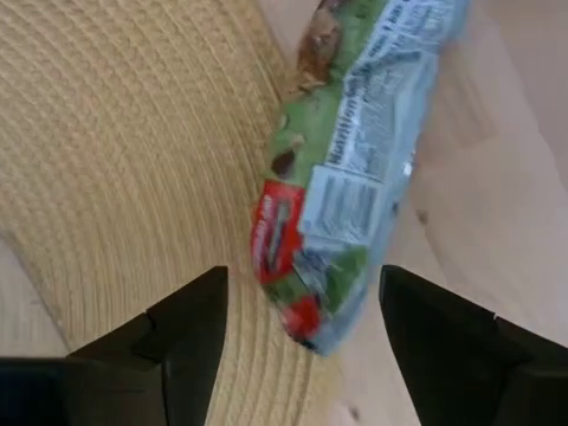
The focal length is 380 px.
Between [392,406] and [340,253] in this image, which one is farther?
[392,406]

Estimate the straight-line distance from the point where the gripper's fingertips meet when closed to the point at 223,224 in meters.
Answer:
0.038

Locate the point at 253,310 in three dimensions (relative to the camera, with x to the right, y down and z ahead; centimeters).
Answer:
(-1.1, 3.5, 13.8)

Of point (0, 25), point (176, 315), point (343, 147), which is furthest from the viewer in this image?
point (0, 25)

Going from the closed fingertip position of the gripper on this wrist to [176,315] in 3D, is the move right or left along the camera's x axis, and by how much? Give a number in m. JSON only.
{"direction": "left", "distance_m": 0.023}

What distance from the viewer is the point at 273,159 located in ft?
0.357

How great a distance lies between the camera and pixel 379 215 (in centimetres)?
11.1

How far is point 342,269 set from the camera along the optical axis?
0.351ft

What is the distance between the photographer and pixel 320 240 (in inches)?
4.15

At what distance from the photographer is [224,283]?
0.095 meters

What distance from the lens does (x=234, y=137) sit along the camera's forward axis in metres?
0.132

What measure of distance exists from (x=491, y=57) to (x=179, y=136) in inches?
4.30

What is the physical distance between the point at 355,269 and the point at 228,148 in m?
0.059

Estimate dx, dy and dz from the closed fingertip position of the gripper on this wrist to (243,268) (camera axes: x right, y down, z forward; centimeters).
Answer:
(-1.7, 0.0, 2.7)

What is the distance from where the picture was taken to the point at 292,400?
5.59 inches

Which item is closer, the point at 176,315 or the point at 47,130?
the point at 176,315

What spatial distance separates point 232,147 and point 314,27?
0.150 feet

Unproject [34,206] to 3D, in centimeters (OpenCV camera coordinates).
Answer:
(-9.1, -0.2, 13.3)

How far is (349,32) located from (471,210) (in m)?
0.075

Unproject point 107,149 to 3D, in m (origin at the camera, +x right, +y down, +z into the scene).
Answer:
(-0.063, -0.022, 0.131)

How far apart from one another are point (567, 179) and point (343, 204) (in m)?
0.088

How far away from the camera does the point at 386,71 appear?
0.360 feet

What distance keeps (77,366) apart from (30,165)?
4.94 inches

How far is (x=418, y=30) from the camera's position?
0.110m

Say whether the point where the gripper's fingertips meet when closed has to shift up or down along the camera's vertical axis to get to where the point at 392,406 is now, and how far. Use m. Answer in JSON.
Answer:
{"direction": "down", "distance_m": 0.052}

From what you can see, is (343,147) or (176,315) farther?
(343,147)

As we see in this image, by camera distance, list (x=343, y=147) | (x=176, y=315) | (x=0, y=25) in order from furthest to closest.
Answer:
1. (x=0, y=25)
2. (x=343, y=147)
3. (x=176, y=315)
